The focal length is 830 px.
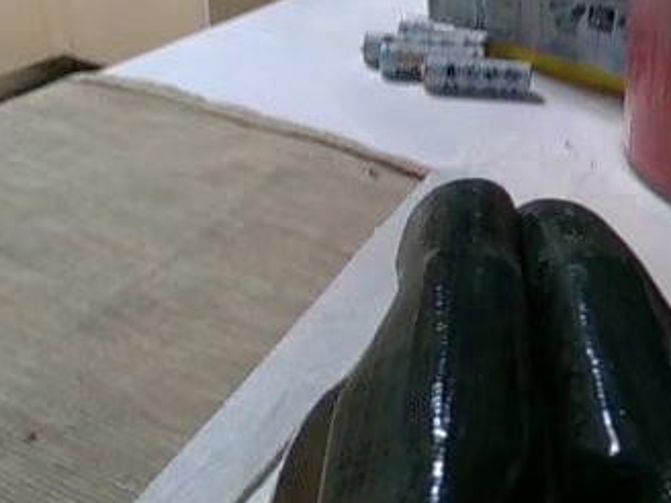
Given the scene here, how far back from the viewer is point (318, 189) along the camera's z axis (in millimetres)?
271

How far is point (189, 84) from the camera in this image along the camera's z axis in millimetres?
346

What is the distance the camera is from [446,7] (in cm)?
39.3

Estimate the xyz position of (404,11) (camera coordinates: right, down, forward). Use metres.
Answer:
(0.036, -0.130, 0.437)

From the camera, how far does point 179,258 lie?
236 mm

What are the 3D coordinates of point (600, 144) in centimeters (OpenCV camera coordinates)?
(10.1, -4.1, 30.6)

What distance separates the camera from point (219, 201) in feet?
0.86

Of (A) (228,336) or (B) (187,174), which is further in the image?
(B) (187,174)

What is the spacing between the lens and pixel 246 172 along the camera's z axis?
0.28 meters

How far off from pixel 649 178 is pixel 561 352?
22.4cm

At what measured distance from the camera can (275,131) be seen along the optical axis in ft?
1.01

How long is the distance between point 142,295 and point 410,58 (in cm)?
18.5

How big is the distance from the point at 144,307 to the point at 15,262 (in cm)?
4.2

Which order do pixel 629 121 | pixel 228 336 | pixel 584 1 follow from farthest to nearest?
pixel 584 1
pixel 629 121
pixel 228 336

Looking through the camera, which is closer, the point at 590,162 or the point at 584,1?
the point at 590,162

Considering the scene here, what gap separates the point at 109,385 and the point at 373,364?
130mm

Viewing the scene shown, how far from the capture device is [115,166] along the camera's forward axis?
282mm
